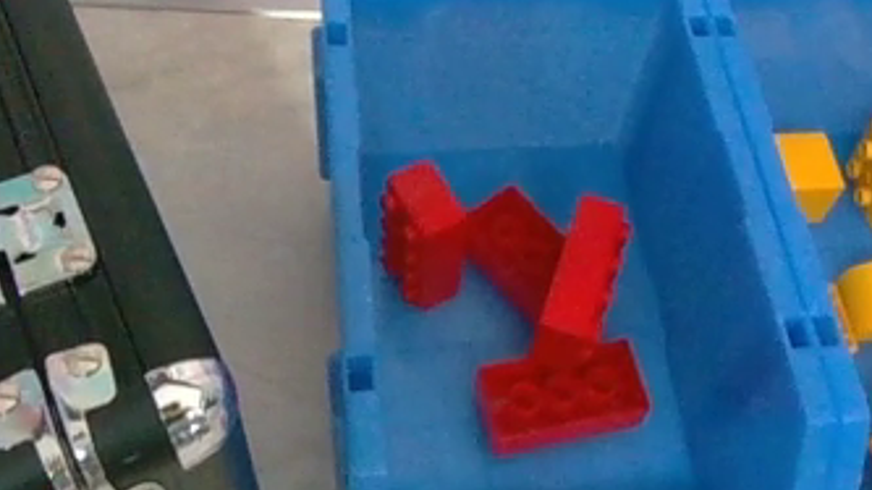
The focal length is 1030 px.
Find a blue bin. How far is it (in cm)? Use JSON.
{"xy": [556, 82], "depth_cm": 45.1}
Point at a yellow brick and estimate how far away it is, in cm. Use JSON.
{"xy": [805, 153], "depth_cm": 48.3}
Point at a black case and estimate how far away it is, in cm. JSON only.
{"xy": [37, 389], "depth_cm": 18.6}
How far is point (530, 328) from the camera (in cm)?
44.4
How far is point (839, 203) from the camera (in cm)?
50.7
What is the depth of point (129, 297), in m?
0.199
